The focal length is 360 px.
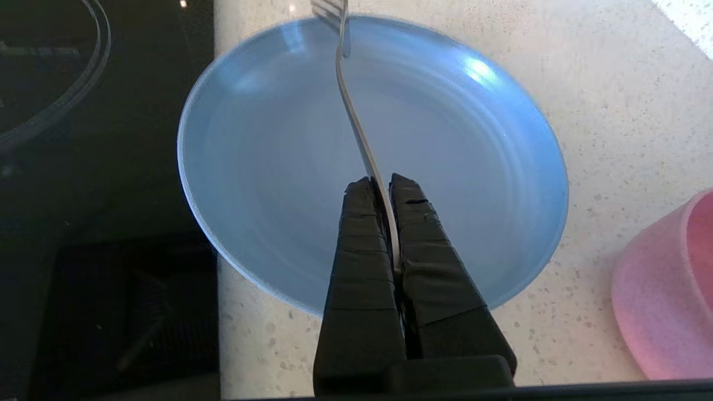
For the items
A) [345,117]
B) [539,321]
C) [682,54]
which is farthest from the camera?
[682,54]

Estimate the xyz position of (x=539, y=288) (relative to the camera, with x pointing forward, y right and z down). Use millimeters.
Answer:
(190, 97, 44)

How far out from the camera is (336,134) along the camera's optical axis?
0.214 metres

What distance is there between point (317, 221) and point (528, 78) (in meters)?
0.209

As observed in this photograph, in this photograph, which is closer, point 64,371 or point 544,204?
point 64,371

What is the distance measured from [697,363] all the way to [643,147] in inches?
7.06

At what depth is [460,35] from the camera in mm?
291

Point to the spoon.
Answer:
[351,106]

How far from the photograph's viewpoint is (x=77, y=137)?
190 millimetres

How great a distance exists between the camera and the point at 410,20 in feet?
0.960

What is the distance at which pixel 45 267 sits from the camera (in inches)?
6.09

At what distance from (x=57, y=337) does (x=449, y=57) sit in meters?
0.253

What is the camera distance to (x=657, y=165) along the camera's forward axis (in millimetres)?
250

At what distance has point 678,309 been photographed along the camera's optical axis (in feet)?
0.458

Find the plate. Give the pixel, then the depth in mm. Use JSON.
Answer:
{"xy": [267, 167], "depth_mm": 192}

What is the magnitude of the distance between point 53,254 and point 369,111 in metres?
0.176

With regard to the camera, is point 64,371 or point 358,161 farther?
point 358,161

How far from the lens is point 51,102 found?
0.199 m

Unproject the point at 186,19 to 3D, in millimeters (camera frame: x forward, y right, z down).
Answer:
(249, -118, -129)
